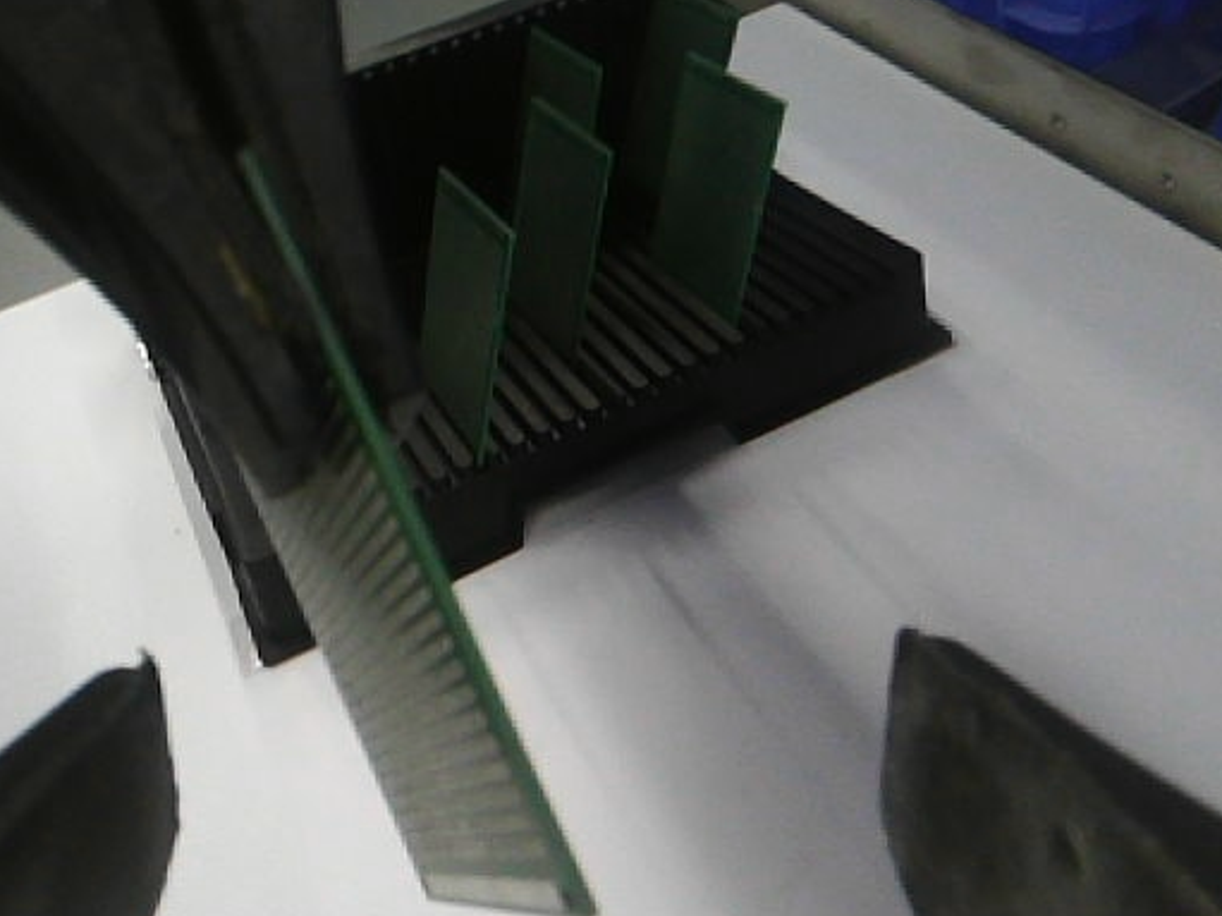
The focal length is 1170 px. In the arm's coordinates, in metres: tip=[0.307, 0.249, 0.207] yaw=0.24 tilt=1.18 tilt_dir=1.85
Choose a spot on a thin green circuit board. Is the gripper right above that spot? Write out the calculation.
Thin green circuit board: at (728, 127)
Going straight down, the gripper lands at: (540, 772)
Offset right in the picture ≈ 0.061 m
Offset up in the picture ≈ 0.292 m
Picture right, in the arm's axes = (cos(yaw), sin(yaw)) = (cos(0.24), sin(0.24)) = (0.971, 0.238)
Picture up, in the arm's axes = (-sin(yaw), cos(yaw)) = (-0.238, 0.971)
Move = offset right × picture right + offset up × picture up = 0.061 × (0.971, 0.238) + 0.292 × (-0.238, 0.971) = (-0.010, 0.298) m
Goal = tip + move = (0.307, 0.249) + (-0.010, 0.298) = (0.297, 0.547) m
Distance to move = √((-0.010)² + 0.298²) = 0.298 m
Lined up (within 0.02 m)? 0.298 ≥ 0.02, so no
